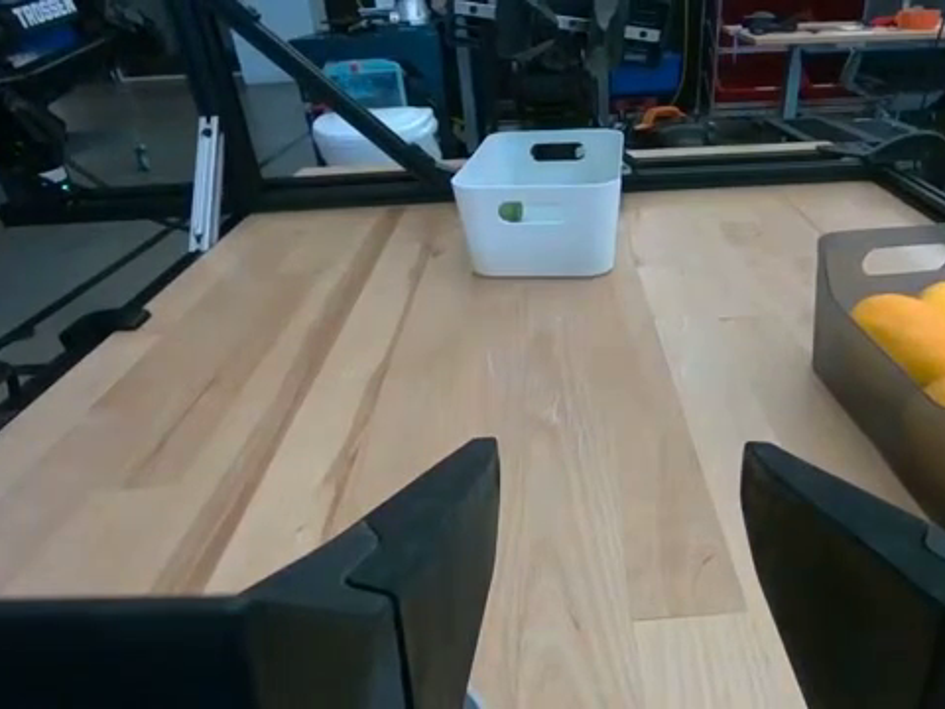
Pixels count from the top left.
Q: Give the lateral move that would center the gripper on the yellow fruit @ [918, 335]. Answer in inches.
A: 7.0 to the right
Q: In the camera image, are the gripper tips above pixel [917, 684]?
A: yes
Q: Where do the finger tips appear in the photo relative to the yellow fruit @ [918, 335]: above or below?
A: below
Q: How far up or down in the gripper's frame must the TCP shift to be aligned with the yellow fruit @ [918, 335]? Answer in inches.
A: 2.0 down
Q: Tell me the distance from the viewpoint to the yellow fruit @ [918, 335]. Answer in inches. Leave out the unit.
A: 13.3
